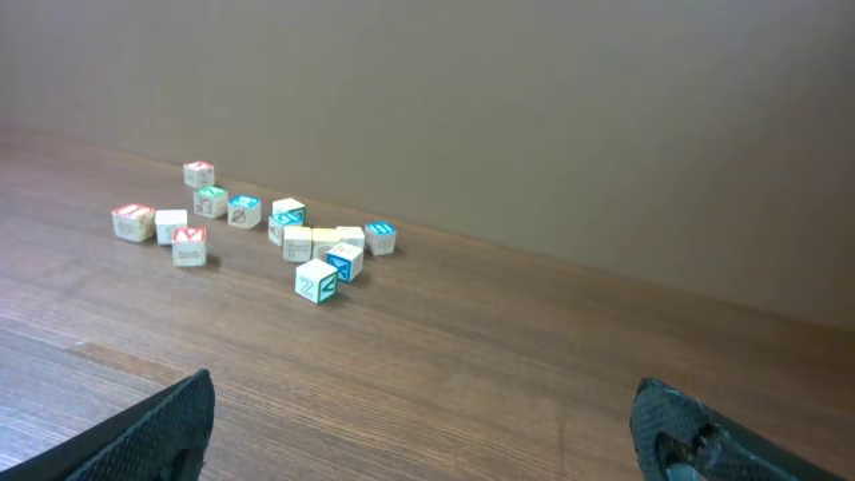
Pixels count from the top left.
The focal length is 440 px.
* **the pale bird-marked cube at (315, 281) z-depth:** 42.0 centimeters.
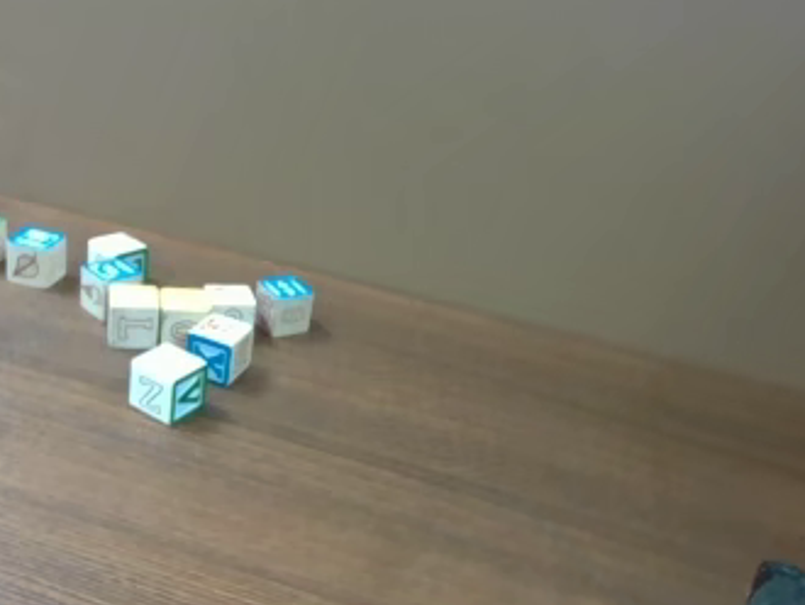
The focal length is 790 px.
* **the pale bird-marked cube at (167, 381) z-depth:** 42.0 centimeters.
